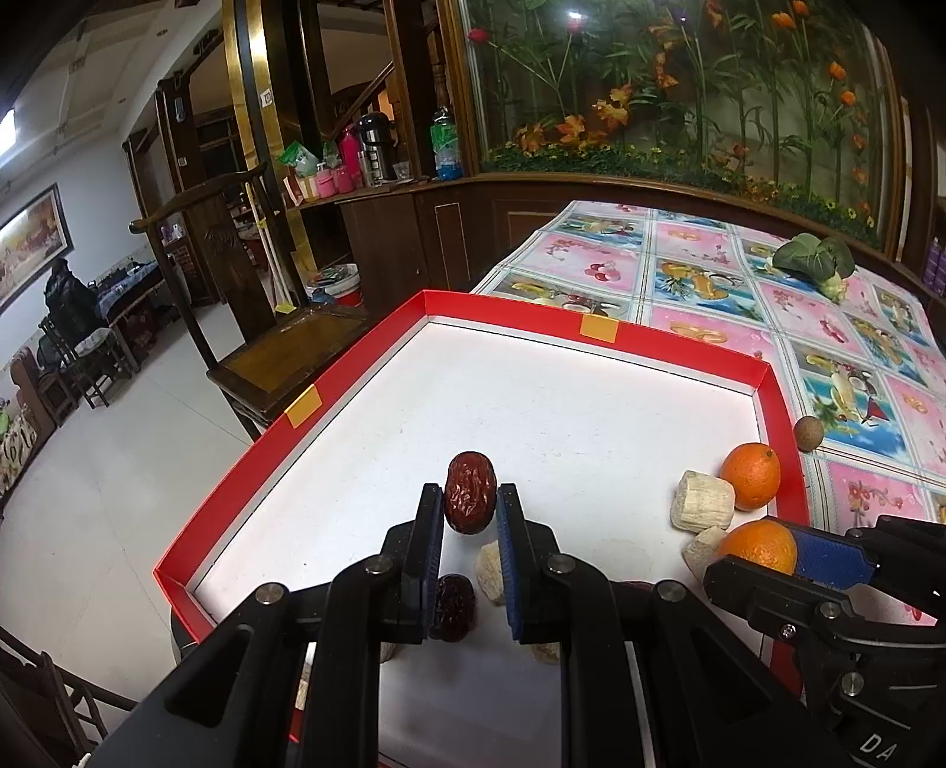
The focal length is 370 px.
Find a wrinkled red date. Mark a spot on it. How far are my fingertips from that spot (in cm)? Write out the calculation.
Where the fingertips would meet: at (468, 495), depth ≈ 13.1 cm
Wrinkled red date: at (471, 478), depth ≈ 11.7 cm
Ahead = object depth - fingertip depth = 11.7 - 13.1 = -1.4 cm
Right of the fingertips ≈ 0.1 cm
Down from the fingertips ≈ -0.9 cm
Total distance = sqrt(ahead^2 + right^2 + down^2) = sqrt((-1.4)^2 + 0.1^2 + (-0.9)^2) = 1.7 cm
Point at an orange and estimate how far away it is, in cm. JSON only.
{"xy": [750, 468], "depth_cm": 12.6}
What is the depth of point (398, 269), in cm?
150.7
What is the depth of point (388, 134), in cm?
138.0
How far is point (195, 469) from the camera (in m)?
1.245
